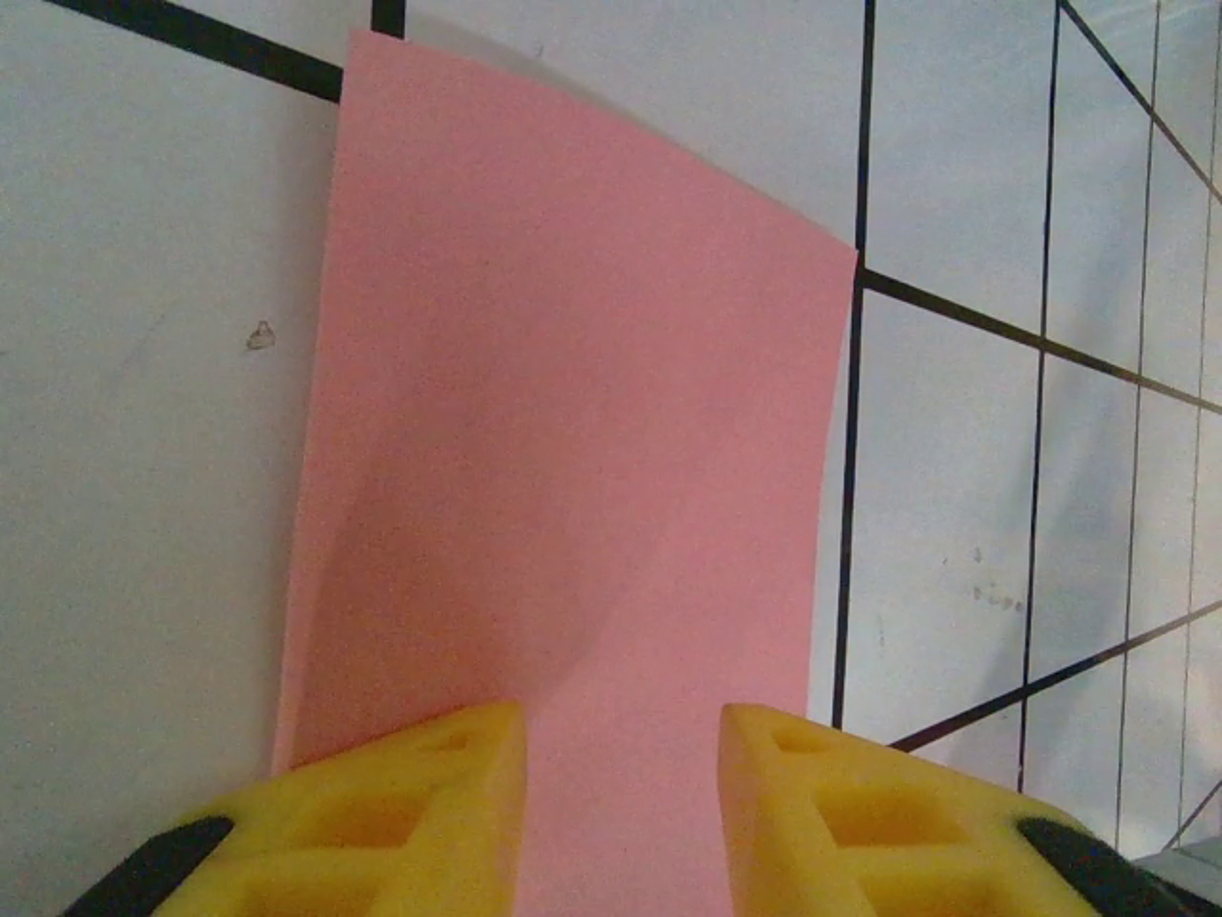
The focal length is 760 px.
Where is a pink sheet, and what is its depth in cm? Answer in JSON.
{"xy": [579, 335], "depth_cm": 10.3}
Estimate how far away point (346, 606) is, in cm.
8.3
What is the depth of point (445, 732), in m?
0.081
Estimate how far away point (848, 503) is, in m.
0.150
